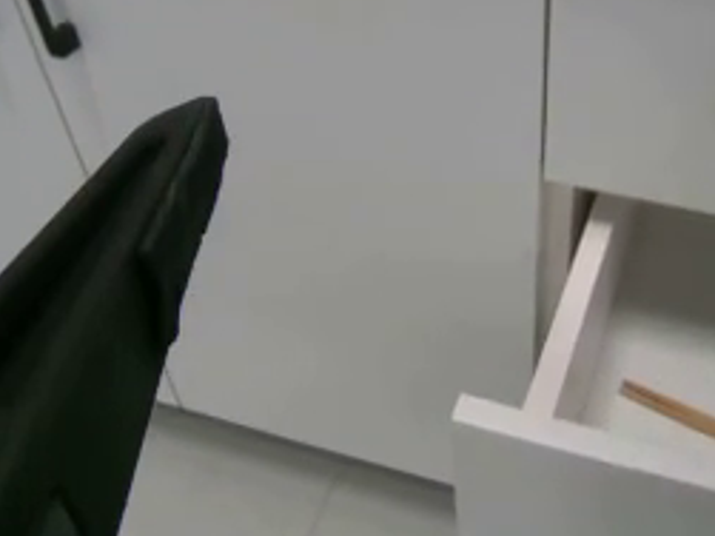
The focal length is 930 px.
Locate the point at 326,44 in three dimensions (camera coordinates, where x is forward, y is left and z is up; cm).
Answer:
(59.4, 1.9, 14.2)

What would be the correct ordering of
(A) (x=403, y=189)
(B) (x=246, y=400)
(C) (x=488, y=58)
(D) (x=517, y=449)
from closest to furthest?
(D) (x=517, y=449), (C) (x=488, y=58), (A) (x=403, y=189), (B) (x=246, y=400)

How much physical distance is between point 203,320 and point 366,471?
27.0 cm

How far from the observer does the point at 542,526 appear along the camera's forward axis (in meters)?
0.534

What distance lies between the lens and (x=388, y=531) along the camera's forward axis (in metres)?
0.988

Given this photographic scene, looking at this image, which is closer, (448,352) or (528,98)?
(528,98)

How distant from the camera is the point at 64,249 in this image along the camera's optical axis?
4.06 inches

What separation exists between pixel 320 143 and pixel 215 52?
9.2cm

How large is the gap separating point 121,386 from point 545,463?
414 millimetres

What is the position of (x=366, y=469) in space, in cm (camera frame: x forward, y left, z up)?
(102.9, -1.3, -21.1)

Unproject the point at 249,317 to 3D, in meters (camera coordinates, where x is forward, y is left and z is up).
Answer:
(0.842, 0.089, -0.041)

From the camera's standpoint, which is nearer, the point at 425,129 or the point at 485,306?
the point at 425,129

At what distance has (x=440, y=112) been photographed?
1.949 ft

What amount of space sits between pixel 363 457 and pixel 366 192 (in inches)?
13.76

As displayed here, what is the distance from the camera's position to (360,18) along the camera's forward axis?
22.37 inches

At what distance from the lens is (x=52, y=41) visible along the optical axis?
26.37 inches

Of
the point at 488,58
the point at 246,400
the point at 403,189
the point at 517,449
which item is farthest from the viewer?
the point at 246,400

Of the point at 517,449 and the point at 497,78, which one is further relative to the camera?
the point at 497,78

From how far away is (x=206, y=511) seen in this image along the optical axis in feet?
3.404

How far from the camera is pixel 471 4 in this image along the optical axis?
0.529 meters

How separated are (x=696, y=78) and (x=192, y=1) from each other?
0.323 meters

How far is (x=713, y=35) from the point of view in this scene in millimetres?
478

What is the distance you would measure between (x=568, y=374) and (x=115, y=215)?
48.6 centimetres
